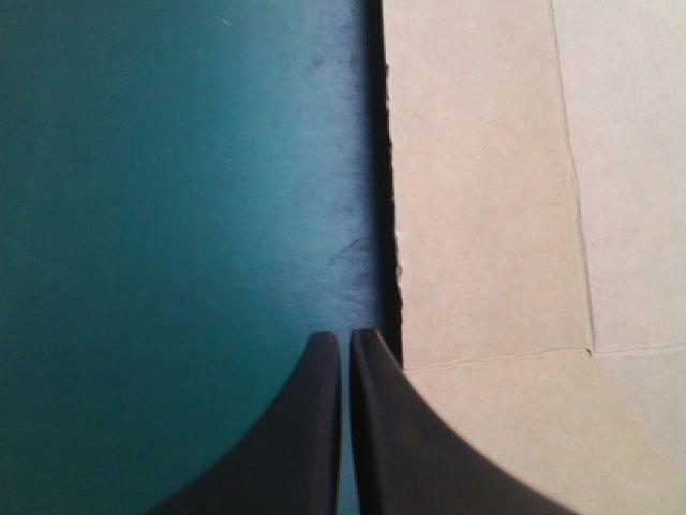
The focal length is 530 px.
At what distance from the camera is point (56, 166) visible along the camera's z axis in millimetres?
240

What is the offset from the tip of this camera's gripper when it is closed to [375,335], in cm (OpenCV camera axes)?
(0.6, -0.9, -0.7)

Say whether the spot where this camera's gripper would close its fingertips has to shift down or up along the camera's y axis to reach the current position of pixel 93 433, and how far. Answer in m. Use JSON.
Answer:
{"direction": "down", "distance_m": 0.053}

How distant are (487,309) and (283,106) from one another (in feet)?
0.439

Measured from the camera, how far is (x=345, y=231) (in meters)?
0.247

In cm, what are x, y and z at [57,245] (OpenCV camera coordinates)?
(-12.3, 0.6, 23.4)

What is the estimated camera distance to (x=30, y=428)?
0.220 meters

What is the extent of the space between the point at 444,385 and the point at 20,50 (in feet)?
0.803

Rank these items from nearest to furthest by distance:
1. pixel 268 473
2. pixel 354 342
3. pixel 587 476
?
pixel 268 473 → pixel 354 342 → pixel 587 476

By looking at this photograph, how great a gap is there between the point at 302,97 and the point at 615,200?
0.160 m

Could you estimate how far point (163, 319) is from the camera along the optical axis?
23.3cm

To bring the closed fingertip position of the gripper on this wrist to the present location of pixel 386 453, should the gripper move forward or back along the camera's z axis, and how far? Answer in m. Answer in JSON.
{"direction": "back", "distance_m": 0.049}

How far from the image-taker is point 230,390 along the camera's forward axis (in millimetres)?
231

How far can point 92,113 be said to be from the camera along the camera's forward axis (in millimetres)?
246

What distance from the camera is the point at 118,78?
0.821 ft

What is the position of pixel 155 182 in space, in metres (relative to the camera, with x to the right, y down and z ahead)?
(-0.083, -0.022, 0.243)

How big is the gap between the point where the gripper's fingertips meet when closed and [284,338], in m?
0.120

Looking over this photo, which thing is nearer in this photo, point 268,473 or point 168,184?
point 268,473

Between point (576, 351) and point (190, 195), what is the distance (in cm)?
19.0

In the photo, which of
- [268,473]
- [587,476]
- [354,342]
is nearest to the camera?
[268,473]

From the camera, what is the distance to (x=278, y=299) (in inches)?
9.40

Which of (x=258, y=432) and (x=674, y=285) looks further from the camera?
(x=674, y=285)

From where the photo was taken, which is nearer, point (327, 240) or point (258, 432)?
point (258, 432)

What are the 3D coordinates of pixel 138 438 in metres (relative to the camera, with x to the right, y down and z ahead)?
(-0.084, 0.087, 0.224)

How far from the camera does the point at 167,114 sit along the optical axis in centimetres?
24.9

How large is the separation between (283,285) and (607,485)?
0.166 metres

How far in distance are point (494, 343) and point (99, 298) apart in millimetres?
174
